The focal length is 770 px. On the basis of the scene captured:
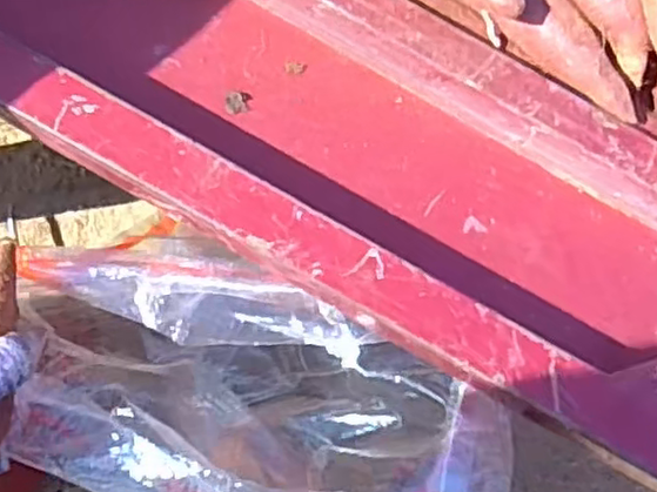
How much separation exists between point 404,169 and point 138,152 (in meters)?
0.18

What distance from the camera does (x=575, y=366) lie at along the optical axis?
1.537 ft

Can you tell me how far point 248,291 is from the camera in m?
0.50

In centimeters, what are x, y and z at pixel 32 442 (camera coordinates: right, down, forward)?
(-17.4, 11.4, 44.5)

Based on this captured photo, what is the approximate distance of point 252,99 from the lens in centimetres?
50.5

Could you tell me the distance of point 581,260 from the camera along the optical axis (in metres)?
0.53

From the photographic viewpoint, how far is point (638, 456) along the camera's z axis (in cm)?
46.8

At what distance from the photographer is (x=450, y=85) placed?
503 millimetres

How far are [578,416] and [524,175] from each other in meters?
0.17

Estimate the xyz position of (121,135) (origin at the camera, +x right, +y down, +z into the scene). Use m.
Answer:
(-0.122, -0.065, 0.442)

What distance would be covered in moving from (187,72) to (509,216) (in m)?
0.23

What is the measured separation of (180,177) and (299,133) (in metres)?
0.10

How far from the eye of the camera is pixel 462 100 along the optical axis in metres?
0.51

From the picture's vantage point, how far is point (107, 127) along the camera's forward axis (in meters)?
0.44

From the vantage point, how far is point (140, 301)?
0.45 m

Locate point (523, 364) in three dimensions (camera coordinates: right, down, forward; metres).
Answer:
(0.113, 0.069, 0.466)

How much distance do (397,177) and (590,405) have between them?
18.2 centimetres
